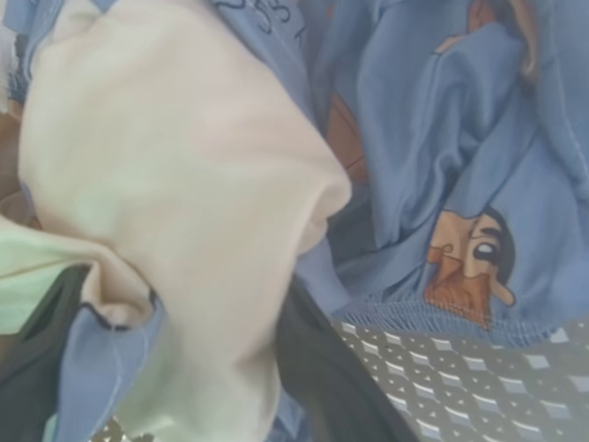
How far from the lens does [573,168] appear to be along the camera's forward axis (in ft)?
0.424

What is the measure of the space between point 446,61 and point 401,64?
0.034 ft

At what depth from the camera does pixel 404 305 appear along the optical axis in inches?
5.65

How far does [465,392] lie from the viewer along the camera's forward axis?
179 mm

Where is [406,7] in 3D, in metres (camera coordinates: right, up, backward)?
(0.030, 0.058, -0.125)

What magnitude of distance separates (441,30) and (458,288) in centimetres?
6.9

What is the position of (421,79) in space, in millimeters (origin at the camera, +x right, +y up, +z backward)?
(31, 36, -118)

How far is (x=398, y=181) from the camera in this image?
12.1cm

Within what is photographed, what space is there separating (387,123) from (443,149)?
0.015 metres

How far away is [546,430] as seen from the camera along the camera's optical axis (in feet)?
0.531

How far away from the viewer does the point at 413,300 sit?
0.141m

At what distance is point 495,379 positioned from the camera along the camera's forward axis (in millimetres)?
179

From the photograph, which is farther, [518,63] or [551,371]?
[551,371]

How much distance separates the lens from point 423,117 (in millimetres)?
118

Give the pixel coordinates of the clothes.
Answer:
[172, 138]
